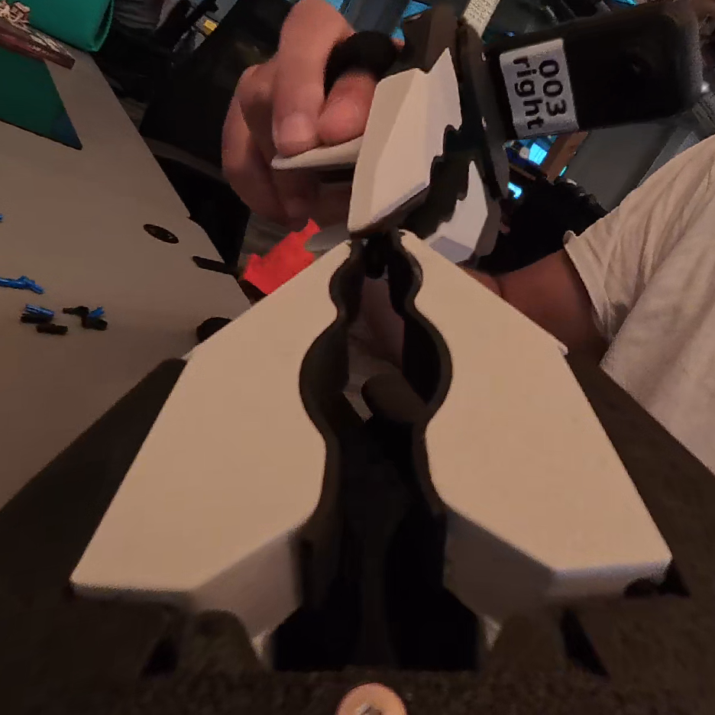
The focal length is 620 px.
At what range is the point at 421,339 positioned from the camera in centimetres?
10.4

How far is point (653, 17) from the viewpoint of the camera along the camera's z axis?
21.2cm

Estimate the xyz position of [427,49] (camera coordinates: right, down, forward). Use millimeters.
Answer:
(22, -96, 181)

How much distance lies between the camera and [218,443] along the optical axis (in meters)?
0.082

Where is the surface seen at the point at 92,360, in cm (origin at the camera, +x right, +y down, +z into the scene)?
(-15.7, 0.0, 38.0)

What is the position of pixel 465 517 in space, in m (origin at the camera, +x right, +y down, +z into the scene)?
(0.013, 0.018, 0.072)

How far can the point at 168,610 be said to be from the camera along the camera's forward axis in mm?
66

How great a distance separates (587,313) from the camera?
0.468 meters

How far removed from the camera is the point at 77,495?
77mm

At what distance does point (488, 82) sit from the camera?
25.2 cm

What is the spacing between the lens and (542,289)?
0.485 metres

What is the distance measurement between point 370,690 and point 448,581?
30 millimetres

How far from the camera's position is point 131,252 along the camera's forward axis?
0.537 m
